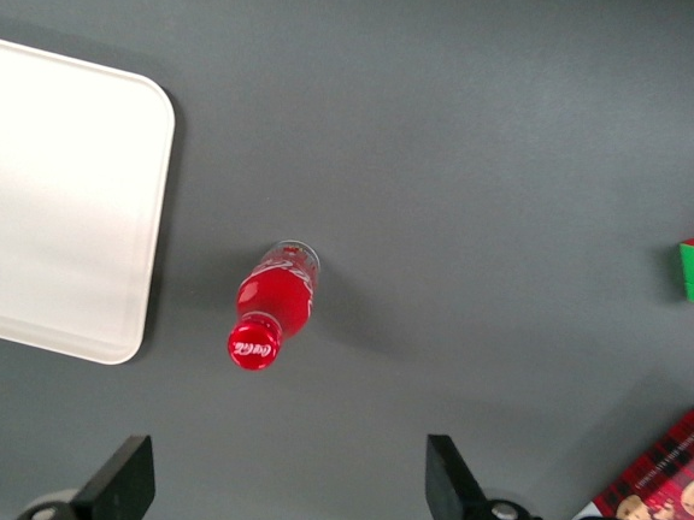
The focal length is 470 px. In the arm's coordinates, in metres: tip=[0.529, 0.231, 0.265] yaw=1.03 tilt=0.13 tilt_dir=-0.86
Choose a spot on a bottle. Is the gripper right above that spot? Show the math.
Bottle: pixel (275, 302)
Spot straight below the gripper: (311, 298)
Offset right in the picture ≈ -0.021 m
Offset up in the picture ≈ 0.008 m
Picture right, in the arm's axes = (cos(yaw), sin(yaw)) = (cos(1.03), sin(1.03)) = (0.515, 0.857)
Picture up, in the arm's axes = (-sin(yaw), cos(yaw)) = (-0.857, 0.515)
Move = offset right * picture right + offset up * picture up = -0.021 * (0.515, 0.857) + 0.008 * (-0.857, 0.515) = (-0.018, -0.014) m
Goal = tip + move = (0.529, 0.231) + (-0.018, -0.014) = (0.511, 0.217) m
Distance to move = sqrt((-0.018)^2 + (-0.014)^2) = 0.023 m
Lined up (within 0.02 m)? 0.023 >= 0.02, so no
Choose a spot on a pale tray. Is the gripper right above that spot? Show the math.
Pale tray: pixel (33, 189)
Spot straight below the gripper: (311, 298)
Offset right in the picture ≈ -0.258 m
Offset up in the picture ≈ 0.074 m
Picture right, in the arm's axes = (cos(yaw), sin(yaw)) = (cos(1.03), sin(1.03)) = (0.515, 0.857)
Picture up, in the arm's axes = (-sin(yaw), cos(yaw)) = (-0.857, 0.515)
Move = offset right * picture right + offset up * picture up = -0.258 * (0.515, 0.857) + 0.074 * (-0.857, 0.515) = (-0.196, -0.183) m
Goal = tip + move = (0.529, 0.231) + (-0.196, -0.183) = (0.333, 0.048) m
Distance to move = sqrt((-0.196)^2 + (-0.183)^2) = 0.268 m
Lined up (within 0.02 m)? 0.268 >= 0.02, so no
